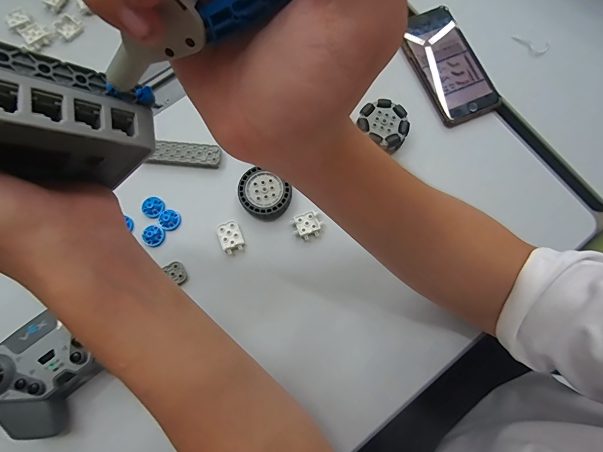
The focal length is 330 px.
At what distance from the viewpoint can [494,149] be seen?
41.1 centimetres

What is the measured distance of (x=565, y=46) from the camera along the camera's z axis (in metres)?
0.43

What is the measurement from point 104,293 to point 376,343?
277 millimetres

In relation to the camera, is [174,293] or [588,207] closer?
[174,293]

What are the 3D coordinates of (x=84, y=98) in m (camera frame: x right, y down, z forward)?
(-0.095, -0.056, 0.156)

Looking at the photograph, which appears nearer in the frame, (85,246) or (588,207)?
(85,246)

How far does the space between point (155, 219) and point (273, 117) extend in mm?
312

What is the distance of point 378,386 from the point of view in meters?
0.35

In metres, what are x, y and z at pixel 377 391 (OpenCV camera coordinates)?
(0.082, 0.177, 0.348)

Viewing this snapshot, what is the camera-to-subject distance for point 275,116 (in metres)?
0.13

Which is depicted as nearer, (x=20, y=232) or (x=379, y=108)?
(x=20, y=232)

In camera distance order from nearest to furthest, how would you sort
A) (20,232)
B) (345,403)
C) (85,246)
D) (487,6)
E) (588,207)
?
(20,232) < (85,246) < (345,403) < (588,207) < (487,6)

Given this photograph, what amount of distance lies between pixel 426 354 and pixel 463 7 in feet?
1.51

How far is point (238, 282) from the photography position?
0.38 meters

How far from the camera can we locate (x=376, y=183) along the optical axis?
0.19 metres

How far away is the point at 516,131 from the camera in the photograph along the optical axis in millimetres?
410

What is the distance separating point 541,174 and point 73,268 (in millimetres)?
476

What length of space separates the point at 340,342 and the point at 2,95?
0.33 m

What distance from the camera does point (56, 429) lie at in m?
0.33

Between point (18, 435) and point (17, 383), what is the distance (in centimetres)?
5.0

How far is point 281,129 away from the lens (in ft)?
0.44

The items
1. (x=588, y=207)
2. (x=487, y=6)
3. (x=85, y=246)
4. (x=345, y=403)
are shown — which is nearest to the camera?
(x=85, y=246)

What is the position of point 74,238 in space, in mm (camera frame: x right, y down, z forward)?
(-110, 6, 171)
